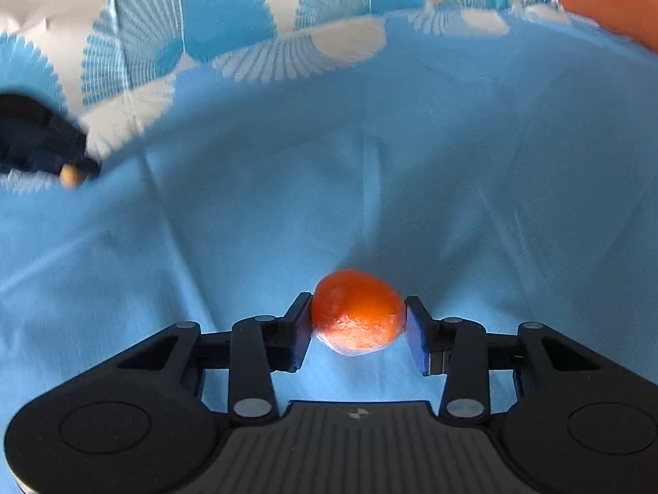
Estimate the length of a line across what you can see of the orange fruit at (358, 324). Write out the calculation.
True size ≈ 3.2 cm
Edges: (358, 270), (358, 355)
Apparent size = 355 − 270 = 85 px
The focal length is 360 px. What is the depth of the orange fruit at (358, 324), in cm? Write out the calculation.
Depth = focal length × true size / apparent size = 360 × 3.2 / 85 = 13.6 cm
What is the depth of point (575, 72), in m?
0.409
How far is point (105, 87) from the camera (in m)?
0.337
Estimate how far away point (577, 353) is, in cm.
7.2
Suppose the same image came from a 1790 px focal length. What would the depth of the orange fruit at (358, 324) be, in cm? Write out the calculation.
Depth = focal length × true size / apparent size = 1790 × 3.2 / 85 = 67.4 cm
